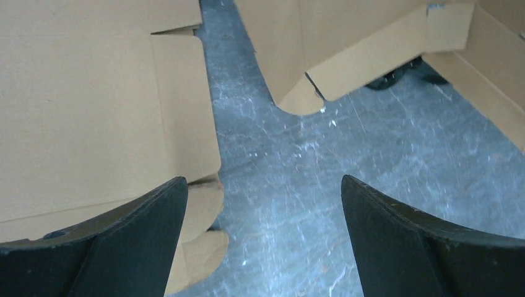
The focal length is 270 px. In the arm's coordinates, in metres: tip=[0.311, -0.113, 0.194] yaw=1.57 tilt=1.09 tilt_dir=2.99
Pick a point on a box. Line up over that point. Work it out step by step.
Box: pixel (108, 125)
Going straight down, the gripper lands at: (224, 191)
Offset right in the image ≈ -0.123 m
Offset up in the image ≈ 0.069 m
Image right, in the arm's axes = (cos(yaw), sin(yaw)) = (cos(1.57), sin(1.57)) = (0.001, 1.000)
Image up, in the arm's axes = (-sin(yaw), cos(yaw)) = (-1.000, 0.001)
Move = offset right · image right + offset up · image up = -0.123 · (0.001, 1.000) + 0.069 · (-1.000, 0.001) = (-0.069, -0.123) m
Goal = tip + move = (0.311, -0.113) + (-0.069, -0.123) = (0.242, -0.236) m
Distance to move = √((-0.069)² + (-0.123)²) = 0.141 m
Lined up to begin with (within 0.02 m)? 0.141 ≥ 0.02, so no
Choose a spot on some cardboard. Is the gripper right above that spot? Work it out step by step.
Cardboard: pixel (199, 255)
Going straight down, the gripper lands at: (224, 191)
Offset right in the image ≈ -0.022 m
Offset up in the image ≈ -0.070 m
Image right, in the arm's axes = (cos(yaw), sin(yaw)) = (cos(1.57), sin(1.57)) = (0.001, 1.000)
Image up, in the arm's axes = (-sin(yaw), cos(yaw)) = (-1.000, 0.001)
Move = offset right · image right + offset up · image up = -0.022 · (0.001, 1.000) + (-0.070) · (-1.000, 0.001) = (0.070, -0.022) m
Goal = tip + move = (0.311, -0.113) + (0.070, -0.022) = (0.381, -0.135) m
Distance to move = √(0.070² + (-0.022)²) = 0.073 m
Lined up (within 0.02 m)? 0.073 ≥ 0.02, so no
